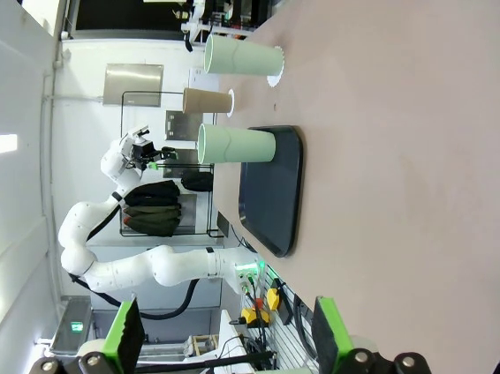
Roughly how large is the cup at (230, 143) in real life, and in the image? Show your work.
Physical span ≈ 17.0 cm
Endpoints: (198, 143), (275, 143)
Apparent span = 275 − 198 = 77 px
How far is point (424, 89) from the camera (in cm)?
27.2
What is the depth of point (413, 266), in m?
0.30
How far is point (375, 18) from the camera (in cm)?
32.4
